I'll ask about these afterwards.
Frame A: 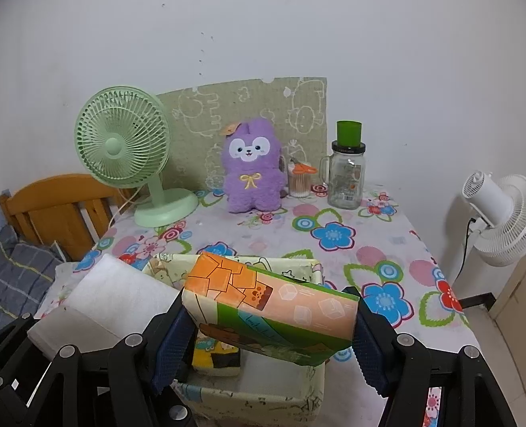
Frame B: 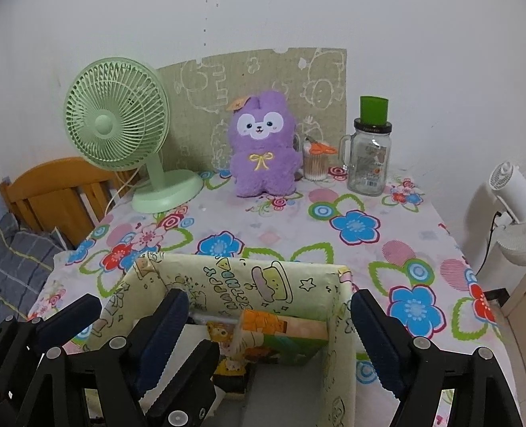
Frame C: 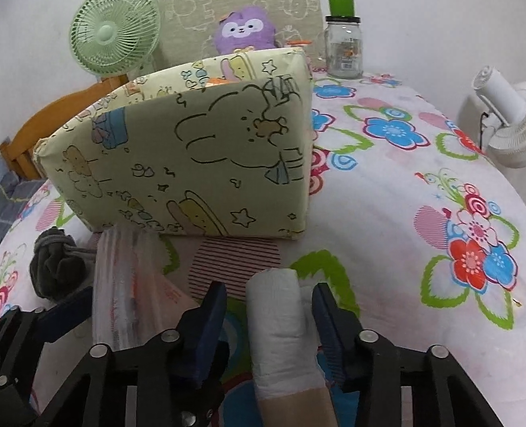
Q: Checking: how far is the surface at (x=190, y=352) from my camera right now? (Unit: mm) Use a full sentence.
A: The surface at (x=190, y=352) is at a depth of 70 millimetres.
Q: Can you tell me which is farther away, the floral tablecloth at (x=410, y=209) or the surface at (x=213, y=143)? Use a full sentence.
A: From the camera's viewpoint, the farther of the floral tablecloth at (x=410, y=209) and the surface at (x=213, y=143) is the floral tablecloth at (x=410, y=209).
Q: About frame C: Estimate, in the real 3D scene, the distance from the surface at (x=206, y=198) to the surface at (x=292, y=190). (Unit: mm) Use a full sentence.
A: distance from the surface at (x=206, y=198) to the surface at (x=292, y=190) is roughly 48 millimetres
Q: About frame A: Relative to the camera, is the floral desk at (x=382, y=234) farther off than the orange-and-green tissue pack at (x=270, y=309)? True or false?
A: True.
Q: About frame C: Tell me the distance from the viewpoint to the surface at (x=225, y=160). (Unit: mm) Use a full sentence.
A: The distance from the camera to the surface at (x=225, y=160) is 118 millimetres.
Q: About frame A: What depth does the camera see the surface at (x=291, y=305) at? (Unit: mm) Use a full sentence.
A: Relative to the camera, the surface at (x=291, y=305) sits at a depth of 91 millimetres.
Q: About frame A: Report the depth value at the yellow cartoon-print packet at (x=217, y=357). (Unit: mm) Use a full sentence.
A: Looking through the camera, the yellow cartoon-print packet at (x=217, y=357) is about 225 millimetres away.
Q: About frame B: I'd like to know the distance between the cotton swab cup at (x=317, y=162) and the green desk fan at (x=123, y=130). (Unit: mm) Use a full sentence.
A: Taking depth into account, the cotton swab cup at (x=317, y=162) and the green desk fan at (x=123, y=130) are 380 millimetres apart.
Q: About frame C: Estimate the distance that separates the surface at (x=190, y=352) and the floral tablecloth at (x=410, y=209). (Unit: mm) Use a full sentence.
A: A string stretched from the surface at (x=190, y=352) to the floral tablecloth at (x=410, y=209) would measure 172 millimetres.
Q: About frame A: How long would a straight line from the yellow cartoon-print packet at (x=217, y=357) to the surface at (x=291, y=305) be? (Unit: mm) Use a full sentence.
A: As the crow flies, the yellow cartoon-print packet at (x=217, y=357) to the surface at (x=291, y=305) is 187 millimetres.
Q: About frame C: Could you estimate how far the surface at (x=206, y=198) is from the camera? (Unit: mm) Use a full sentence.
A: The depth of the surface at (x=206, y=198) is 136 millimetres.
